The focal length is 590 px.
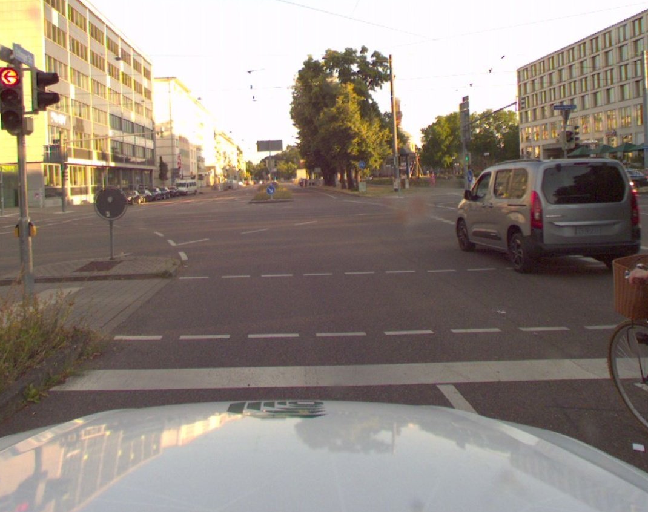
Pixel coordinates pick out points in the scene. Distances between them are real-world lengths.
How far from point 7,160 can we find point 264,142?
24.5 meters

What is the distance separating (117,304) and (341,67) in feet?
203

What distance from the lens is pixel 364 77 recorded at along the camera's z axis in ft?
221

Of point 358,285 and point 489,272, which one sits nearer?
point 358,285

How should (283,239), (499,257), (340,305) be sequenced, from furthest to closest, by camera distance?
(283,239) → (499,257) → (340,305)

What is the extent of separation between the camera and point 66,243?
16.3 metres

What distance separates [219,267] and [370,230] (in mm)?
7226

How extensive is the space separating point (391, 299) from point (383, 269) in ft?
8.09

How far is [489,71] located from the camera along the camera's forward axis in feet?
76.0

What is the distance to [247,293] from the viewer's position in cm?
843

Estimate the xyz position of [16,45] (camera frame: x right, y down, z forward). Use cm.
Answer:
(-401, -267, 702)

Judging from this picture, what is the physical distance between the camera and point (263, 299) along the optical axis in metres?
7.85

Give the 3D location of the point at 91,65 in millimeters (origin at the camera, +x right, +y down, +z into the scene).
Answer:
(-27025, -21671, 63701)

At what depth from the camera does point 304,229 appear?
18.2 metres

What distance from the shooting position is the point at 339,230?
17492 mm

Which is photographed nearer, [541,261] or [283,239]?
[541,261]

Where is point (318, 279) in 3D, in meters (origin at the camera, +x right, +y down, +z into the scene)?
(-0.11, 0.35, 9.41)

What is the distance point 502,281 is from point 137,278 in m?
5.80

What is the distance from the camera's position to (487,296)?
808 cm

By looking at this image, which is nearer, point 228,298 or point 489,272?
point 228,298

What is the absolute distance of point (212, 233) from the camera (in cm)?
1730

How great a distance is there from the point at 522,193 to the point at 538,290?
1890 millimetres

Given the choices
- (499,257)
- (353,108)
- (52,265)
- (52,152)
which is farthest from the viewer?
(353,108)
